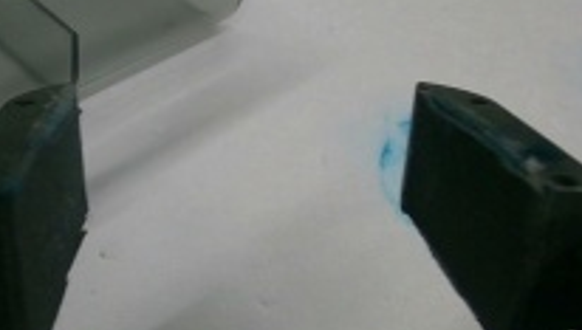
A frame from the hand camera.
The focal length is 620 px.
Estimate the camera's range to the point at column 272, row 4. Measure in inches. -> It's roughly 8.3 in from the lens.
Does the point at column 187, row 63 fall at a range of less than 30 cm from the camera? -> Yes
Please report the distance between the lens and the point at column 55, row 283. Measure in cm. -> 8.7 cm or so.
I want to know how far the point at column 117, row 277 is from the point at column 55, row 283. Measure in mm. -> roughly 43 mm
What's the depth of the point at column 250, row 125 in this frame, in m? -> The camera is 0.169 m from the point at column 250, row 125.
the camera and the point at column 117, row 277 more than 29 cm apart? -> No
